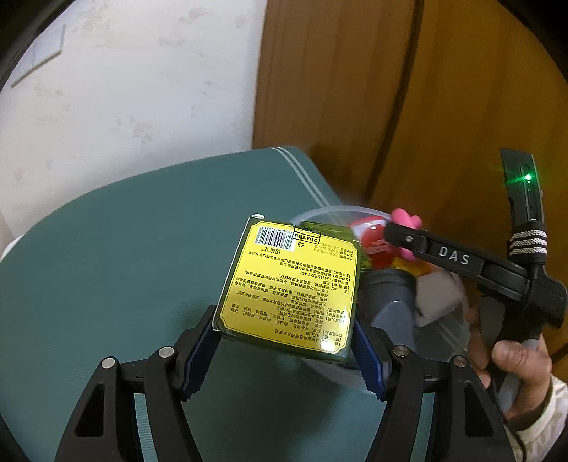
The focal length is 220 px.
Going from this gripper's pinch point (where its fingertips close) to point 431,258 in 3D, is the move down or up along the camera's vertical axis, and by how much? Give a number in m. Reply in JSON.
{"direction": "up", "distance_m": 0.028}

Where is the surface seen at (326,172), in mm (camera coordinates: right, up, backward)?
(74, 140, -379)

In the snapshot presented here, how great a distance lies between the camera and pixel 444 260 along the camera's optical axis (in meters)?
0.115

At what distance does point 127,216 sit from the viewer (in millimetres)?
221

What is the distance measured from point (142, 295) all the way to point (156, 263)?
39mm

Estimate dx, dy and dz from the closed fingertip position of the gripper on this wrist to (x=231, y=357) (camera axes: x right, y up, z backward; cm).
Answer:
(-4.5, -5.6, -3.3)

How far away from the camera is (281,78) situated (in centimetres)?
36.6

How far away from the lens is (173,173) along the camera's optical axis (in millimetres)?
268

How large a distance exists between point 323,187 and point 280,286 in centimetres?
25.5

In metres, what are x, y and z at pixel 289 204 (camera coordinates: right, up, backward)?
(0.005, 0.059, -0.287)

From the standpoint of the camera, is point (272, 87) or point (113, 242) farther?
point (272, 87)

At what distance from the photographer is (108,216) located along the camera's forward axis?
212 mm

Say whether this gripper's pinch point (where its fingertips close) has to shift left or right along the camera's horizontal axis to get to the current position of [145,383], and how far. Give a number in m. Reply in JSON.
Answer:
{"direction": "left", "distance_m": 0.047}

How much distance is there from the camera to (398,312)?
0.438 ft

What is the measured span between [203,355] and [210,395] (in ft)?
0.306

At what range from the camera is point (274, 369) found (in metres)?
0.161

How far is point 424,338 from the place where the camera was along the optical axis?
179 millimetres

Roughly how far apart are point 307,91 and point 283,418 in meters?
0.468

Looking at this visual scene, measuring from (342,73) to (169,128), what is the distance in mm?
419

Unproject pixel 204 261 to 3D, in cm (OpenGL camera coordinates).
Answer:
(-8.6, -1.3, -21.9)

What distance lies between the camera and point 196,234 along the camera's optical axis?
0.767 ft

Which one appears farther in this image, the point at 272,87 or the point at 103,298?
the point at 272,87

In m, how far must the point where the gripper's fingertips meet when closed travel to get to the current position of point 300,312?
0.037

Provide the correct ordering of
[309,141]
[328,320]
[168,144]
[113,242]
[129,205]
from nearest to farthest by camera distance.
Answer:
[328,320]
[113,242]
[129,205]
[309,141]
[168,144]

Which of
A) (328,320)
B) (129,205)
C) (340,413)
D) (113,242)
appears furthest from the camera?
(129,205)

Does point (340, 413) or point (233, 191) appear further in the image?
point (233, 191)

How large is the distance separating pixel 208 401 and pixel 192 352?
103 millimetres
